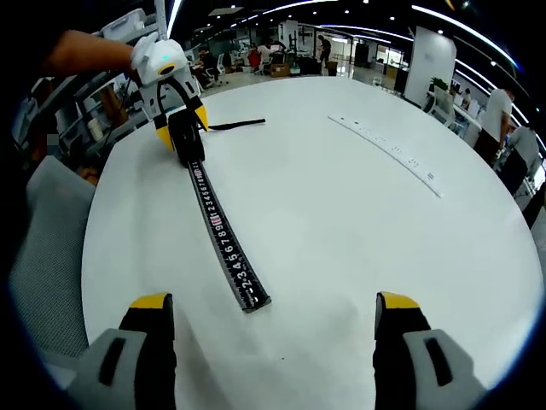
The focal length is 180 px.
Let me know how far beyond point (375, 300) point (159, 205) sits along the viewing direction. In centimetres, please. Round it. 8 cm
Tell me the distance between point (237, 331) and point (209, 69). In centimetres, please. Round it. 456 cm
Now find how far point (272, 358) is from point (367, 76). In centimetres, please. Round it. 604 cm
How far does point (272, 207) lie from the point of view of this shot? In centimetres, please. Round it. 21 cm
